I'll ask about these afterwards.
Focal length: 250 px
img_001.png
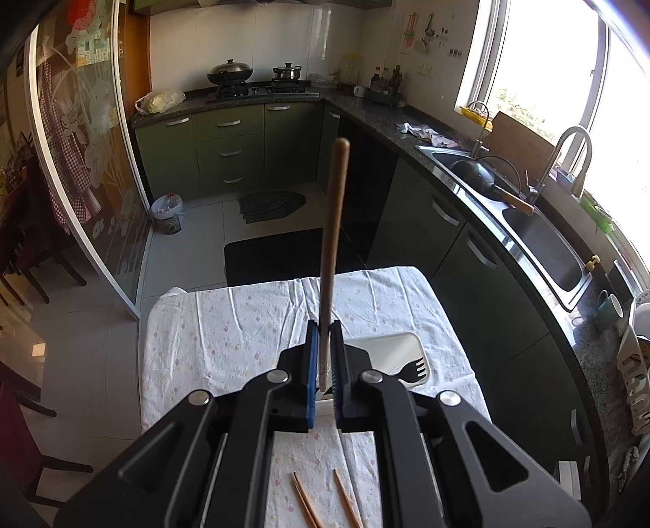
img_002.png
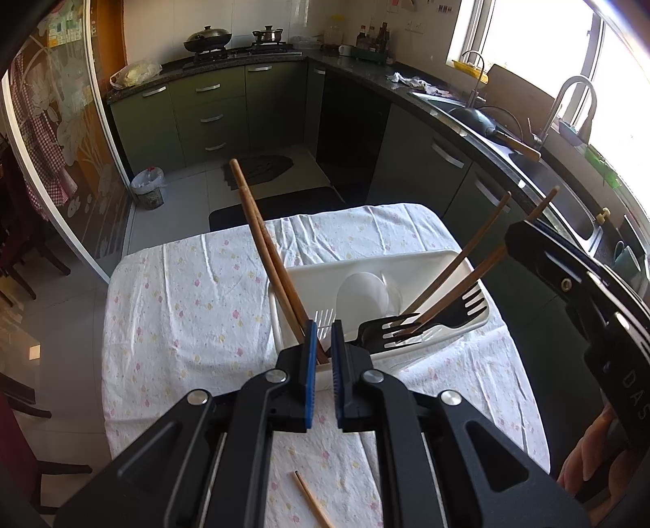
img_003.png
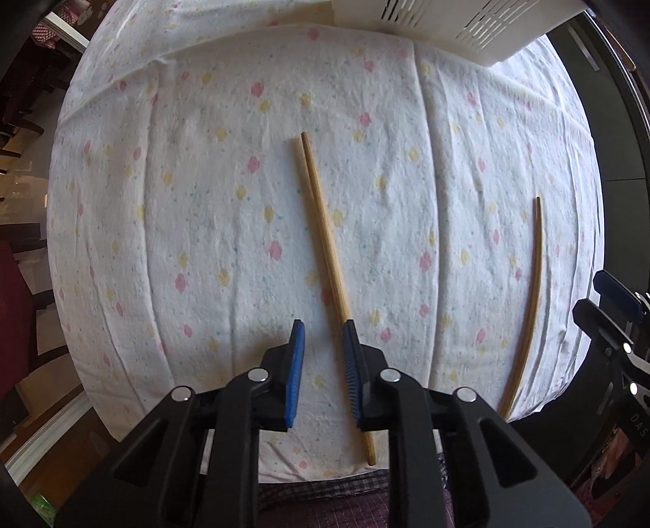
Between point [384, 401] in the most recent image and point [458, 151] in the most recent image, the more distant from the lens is point [458, 151] in the most recent image.
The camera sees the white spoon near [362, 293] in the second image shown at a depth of 0.154m.
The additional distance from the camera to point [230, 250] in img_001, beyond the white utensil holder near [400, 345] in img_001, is 1.226m.
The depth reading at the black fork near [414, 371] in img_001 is 0.242m.
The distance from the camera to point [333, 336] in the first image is 0.110m.
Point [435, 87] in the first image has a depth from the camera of 1.129m.
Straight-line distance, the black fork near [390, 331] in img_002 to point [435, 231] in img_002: 0.333m.
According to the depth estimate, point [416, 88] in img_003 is 0.121m from the camera.
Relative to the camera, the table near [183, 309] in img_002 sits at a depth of 0.289m.
